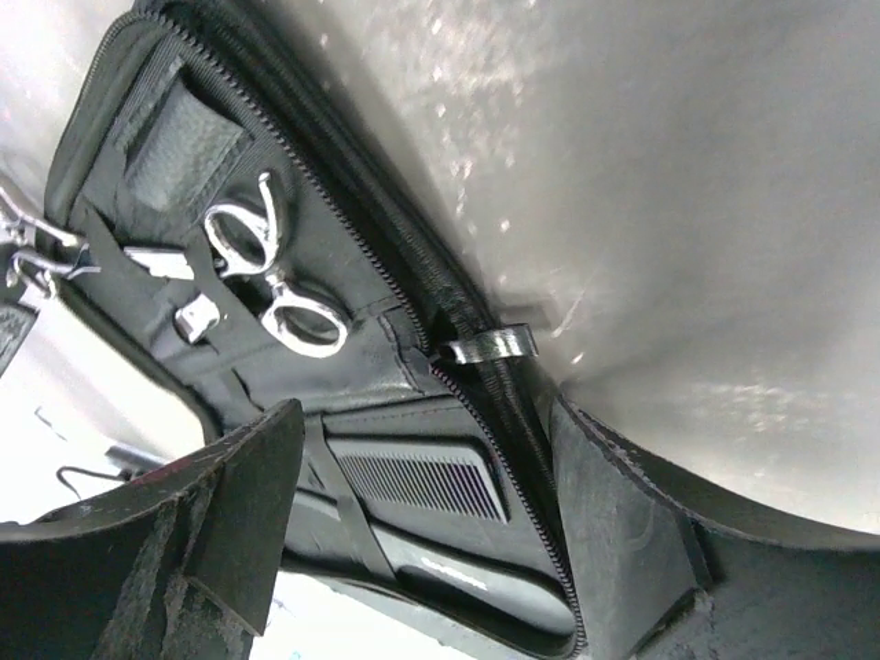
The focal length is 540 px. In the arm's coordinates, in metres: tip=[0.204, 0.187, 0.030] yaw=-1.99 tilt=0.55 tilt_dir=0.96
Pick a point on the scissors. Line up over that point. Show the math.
Scissors: at (267, 227)
Going straight down, the gripper lands at: (435, 395)
Gap right in the picture: about -0.053 m
Gap up in the picture: about 0.038 m
Picture right, in the arm's axes = (cos(yaw), sin(yaw)) = (cos(-1.99), sin(-1.99)) = (-0.407, -0.913)
Picture up, in the arm's axes = (-sin(yaw), cos(yaw)) = (0.913, -0.407)
Move = gap right * picture right + gap up * picture up = -0.053 * (-0.407, -0.913) + 0.038 * (0.913, -0.407) = (0.056, 0.033) m
Goal = tip + move = (0.204, 0.187) + (0.056, 0.033) = (0.260, 0.220) m
Distance to move = sqrt(0.056^2 + 0.033^2) = 0.065 m
Lined up before the move (within 0.02 m)? 0.065 >= 0.02, so no
